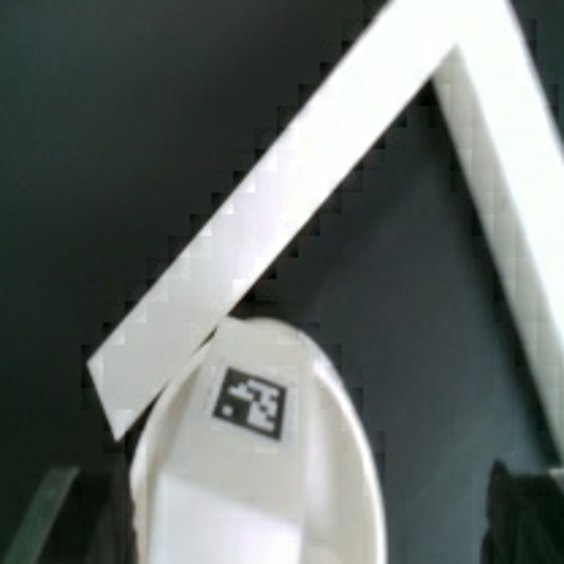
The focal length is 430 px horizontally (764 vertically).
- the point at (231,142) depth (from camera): 19 cm.
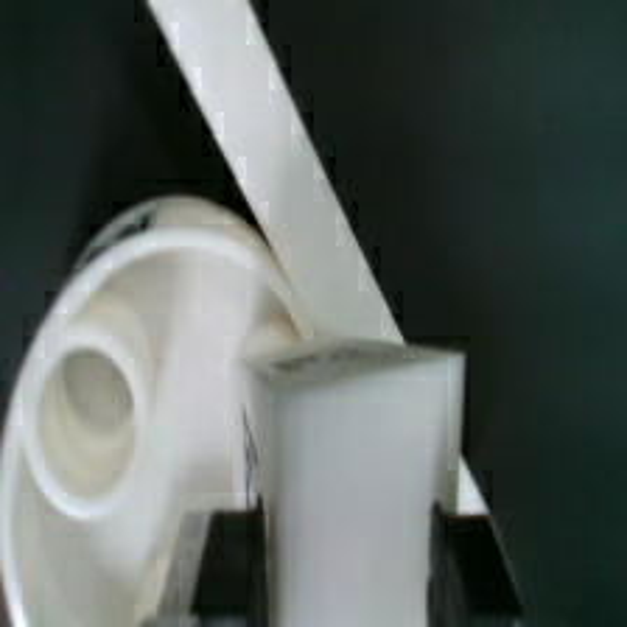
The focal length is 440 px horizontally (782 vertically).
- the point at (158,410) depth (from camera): 16 cm.
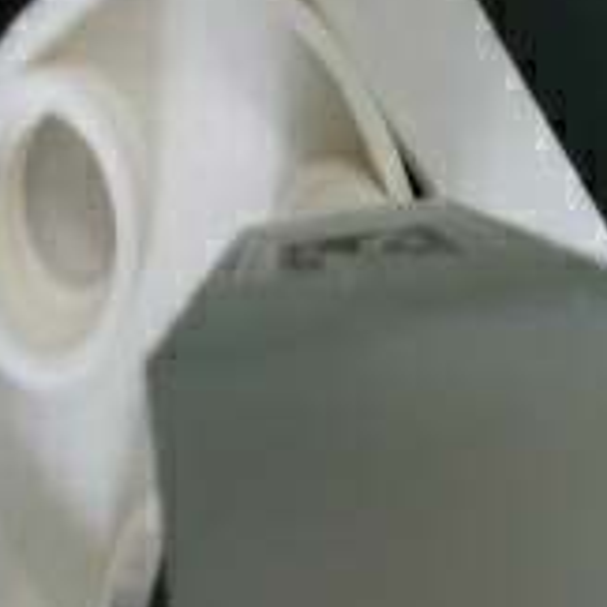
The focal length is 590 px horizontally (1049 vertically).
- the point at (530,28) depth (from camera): 14 cm.
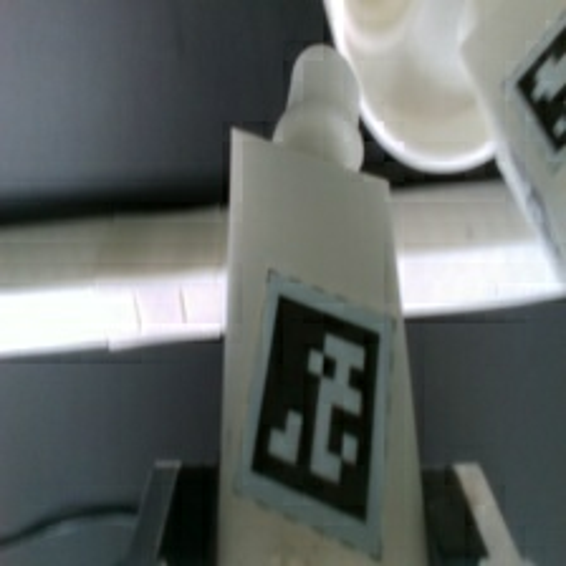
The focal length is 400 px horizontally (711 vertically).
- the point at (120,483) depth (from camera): 26 cm.
